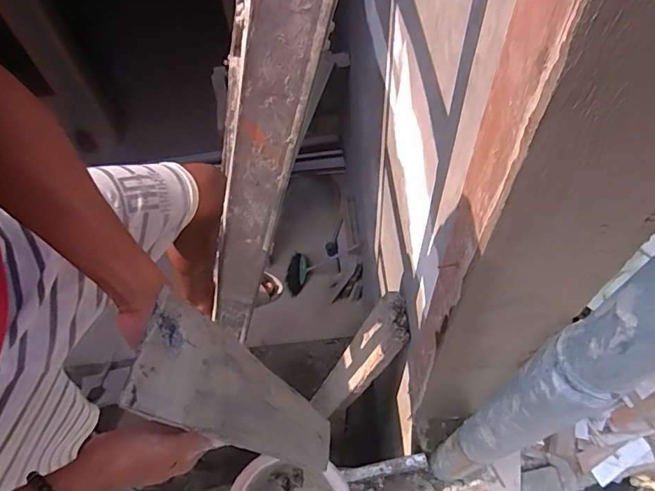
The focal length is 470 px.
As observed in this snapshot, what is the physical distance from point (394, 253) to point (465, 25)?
1.052 m

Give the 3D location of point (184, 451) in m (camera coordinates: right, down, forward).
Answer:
(-0.131, 0.189, 0.436)

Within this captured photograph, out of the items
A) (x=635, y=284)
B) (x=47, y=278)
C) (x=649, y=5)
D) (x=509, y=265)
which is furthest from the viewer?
(x=47, y=278)

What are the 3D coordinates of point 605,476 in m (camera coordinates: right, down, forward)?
(1.360, 1.129, 2.265)

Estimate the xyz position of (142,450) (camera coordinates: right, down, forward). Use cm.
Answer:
(-16.2, 18.1, 41.9)

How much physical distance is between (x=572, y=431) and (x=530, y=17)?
2.425 meters

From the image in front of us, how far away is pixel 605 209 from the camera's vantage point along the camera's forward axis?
1.356 feet

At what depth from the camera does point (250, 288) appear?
0.850 metres

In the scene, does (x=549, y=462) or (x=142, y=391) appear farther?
(x=549, y=462)

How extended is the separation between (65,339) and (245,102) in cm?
35.3

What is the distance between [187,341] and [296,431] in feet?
0.599

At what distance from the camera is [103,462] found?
16.05 inches

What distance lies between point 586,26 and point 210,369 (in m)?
0.379

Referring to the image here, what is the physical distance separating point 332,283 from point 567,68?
99.53 inches

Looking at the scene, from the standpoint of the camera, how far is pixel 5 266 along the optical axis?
0.503m

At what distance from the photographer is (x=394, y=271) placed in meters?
1.518

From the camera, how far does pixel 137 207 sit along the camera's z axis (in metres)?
0.600

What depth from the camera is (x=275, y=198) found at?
0.624 metres

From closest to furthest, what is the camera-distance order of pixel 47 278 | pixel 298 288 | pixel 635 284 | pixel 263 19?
pixel 635 284 < pixel 263 19 < pixel 47 278 < pixel 298 288

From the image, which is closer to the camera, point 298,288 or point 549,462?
point 549,462

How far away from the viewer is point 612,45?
0.260 meters

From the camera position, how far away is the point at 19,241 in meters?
0.516

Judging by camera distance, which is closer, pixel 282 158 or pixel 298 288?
pixel 282 158
